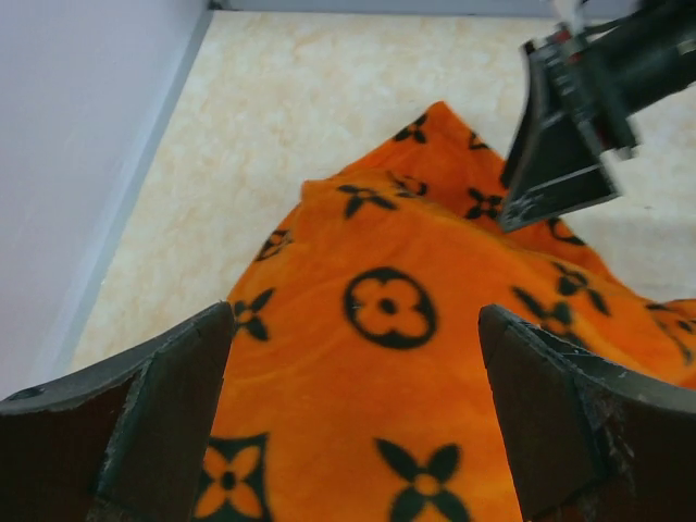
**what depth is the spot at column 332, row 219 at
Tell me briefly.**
Around 321 mm.

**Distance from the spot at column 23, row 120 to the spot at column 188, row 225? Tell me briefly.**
Close to 194 mm.

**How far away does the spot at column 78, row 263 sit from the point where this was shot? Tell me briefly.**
Looks like 517 mm.

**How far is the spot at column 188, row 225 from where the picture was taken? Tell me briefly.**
About 529 mm.

